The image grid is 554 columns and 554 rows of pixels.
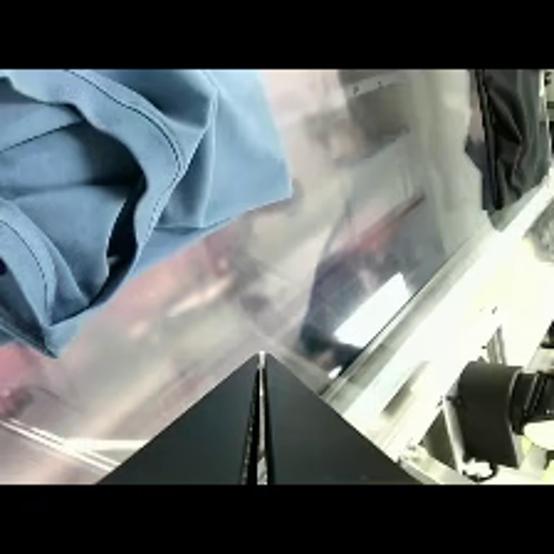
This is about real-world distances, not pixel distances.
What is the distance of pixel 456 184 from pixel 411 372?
27.5 cm

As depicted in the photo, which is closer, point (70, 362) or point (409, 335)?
point (70, 362)

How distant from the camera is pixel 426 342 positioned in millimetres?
782

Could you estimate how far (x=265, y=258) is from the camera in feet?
1.775

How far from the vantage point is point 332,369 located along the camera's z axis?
2.102 feet

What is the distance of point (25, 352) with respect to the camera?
14.81 inches

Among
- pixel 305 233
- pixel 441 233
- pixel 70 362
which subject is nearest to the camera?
pixel 70 362

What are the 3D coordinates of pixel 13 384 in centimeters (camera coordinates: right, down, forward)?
(-15.3, 6.1, 37.1)

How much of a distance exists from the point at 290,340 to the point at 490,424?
375 millimetres

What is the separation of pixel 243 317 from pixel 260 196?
10.7 cm

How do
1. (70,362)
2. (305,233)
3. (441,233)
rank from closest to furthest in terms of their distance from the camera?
1. (70,362)
2. (305,233)
3. (441,233)

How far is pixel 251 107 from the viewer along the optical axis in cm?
48.8

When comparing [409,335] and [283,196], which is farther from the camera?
[409,335]

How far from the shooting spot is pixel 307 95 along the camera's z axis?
569 millimetres

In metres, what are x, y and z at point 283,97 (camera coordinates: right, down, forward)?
(0.023, -0.173, 0.542)

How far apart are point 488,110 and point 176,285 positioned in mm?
620

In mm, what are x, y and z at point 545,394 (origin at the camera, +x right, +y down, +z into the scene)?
(376, 142, 779)

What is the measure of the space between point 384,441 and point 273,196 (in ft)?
1.167

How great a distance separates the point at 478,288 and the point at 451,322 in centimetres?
9.5

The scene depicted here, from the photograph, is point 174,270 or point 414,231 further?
point 414,231

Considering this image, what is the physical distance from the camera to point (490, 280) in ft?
3.037

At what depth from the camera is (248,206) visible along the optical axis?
0.499 m

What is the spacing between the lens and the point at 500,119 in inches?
34.21
